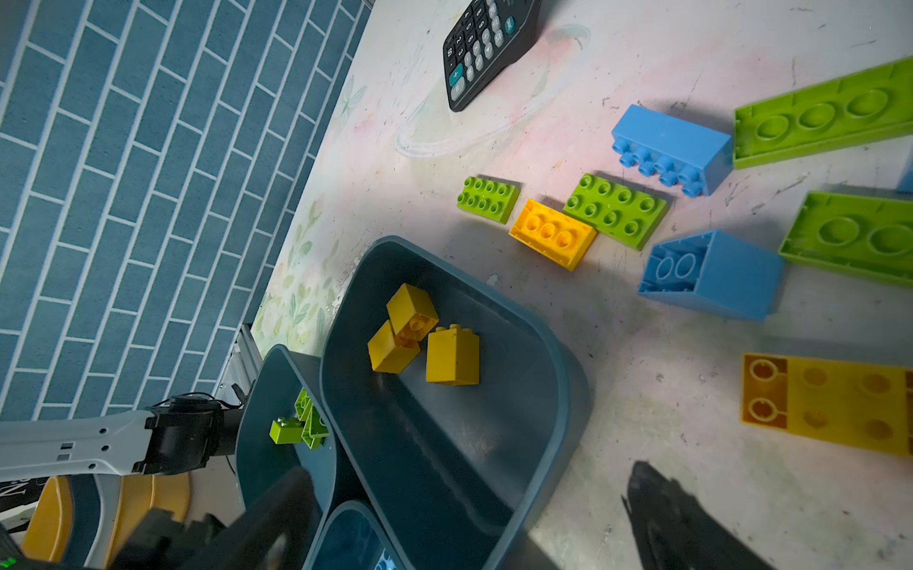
- fingers -> the blue lego at (676, 149): lateral, vertical, depth, in inches? Number only. Positive means left and down and forward.
= [-4.9, -3.0, 5.3]
- How far should I advance the hand so its fingertips are level with the small lime green lego at (619, 210), in inches? Number only.
= 6.2
- Which way is the black calculator from the gripper, left or right?
= right
- How far left or right of the fingertips is the small lime green lego at (619, 210), in inches? Number only. Positive means left.
= -4.3
- Given the gripper's current pointing direction, how far ahead of the fingertips is the black calculator, in inches? Number only.
= 13.8
